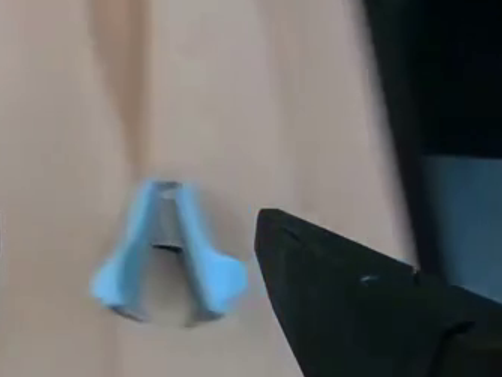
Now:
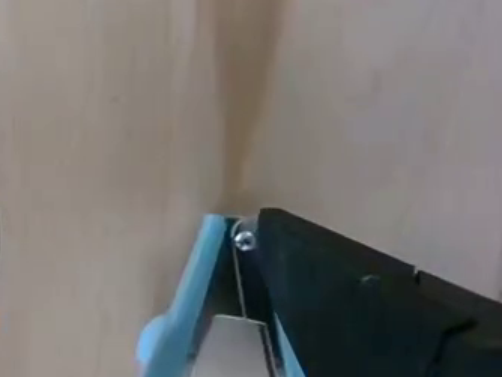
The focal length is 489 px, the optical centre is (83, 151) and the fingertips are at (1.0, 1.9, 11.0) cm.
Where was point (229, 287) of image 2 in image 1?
[157, 227]
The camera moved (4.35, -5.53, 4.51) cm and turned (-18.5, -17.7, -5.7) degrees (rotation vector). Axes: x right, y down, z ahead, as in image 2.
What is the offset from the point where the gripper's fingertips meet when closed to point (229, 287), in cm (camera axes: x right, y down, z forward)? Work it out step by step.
Match in image 1: (157, 227)
Lens distortion: small
With the camera's turn undone = (157, 227) rotated by (18.5, 17.7, 5.7) degrees = (325, 82)
Disparity in y = 82 - 287 = -205 px
Pixels from centre = 82 - 151 = -69 px
Depth = (focal length * move down - pixels from centre * move ahead) / disparity = (489 * (-5.53) - (-69) * 4.51) / (-205) = (-2704.17 - (-311.19)) / (-205) = -2392.98 / (-205) = 11.7 cm
Right of the camera = (x - centre x) * depth / focal length = (229 - 83) * 11.7 / 489 = 3.5 cm
Down from the camera = (y - centre y) * depth / focal length = (287 - 151) * 11.7 / 489 = 3.3 cm
Offset = (right, down, depth) - fingertips = (3.5, 3.3, 11.7) - (1.0, 1.9, 11.0) = (2.5, 1.4, 0.7) cm
Between the fingers? maybe
